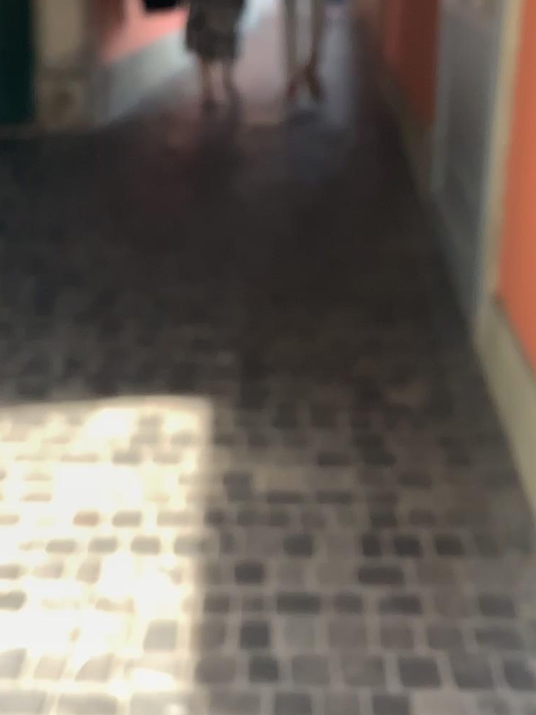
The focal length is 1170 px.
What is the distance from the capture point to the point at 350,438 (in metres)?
3.02

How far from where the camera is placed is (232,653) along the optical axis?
7.37 feet

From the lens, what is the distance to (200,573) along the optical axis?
2482 mm

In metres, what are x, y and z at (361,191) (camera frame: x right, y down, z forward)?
(0.40, -0.71, 4.95)

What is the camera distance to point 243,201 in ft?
15.7

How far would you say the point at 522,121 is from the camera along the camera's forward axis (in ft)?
10.1

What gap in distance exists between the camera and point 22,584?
2437mm

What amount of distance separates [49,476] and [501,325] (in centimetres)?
131

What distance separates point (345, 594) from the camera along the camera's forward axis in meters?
2.42

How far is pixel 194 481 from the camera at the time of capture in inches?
111

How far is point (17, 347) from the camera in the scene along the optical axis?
138 inches

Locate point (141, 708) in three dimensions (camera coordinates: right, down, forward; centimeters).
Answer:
(-22, 61, 211)

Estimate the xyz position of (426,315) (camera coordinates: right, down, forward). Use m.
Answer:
(0.51, -0.14, 3.77)
